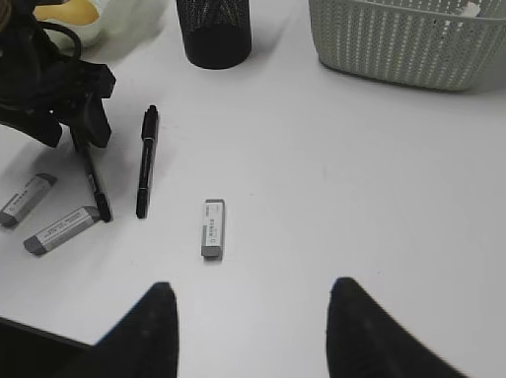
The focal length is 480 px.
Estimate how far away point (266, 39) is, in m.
0.545
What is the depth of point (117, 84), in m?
0.508
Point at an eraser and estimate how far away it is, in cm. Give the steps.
Pixel: (26, 199)
Edges: (1, 224), (50, 175)
Apparent size = sqrt((50 - 1)^2 + (224 - 175)^2) = 69 px
Actual size: about 5.9 cm
Depth = focal length * actual size / apparent size = 480 * 5.9 / 69 = 41.0 cm
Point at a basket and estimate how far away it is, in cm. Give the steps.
Pixel: (418, 43)
Edges: (315, 45), (502, 45)
Apparent size = 502 - 315 = 187 px
Actual size: about 17.2 cm
Depth = focal length * actual size / apparent size = 480 * 17.2 / 187 = 44.1 cm
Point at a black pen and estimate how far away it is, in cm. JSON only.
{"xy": [151, 118], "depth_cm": 46.3}
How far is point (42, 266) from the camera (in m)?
0.381
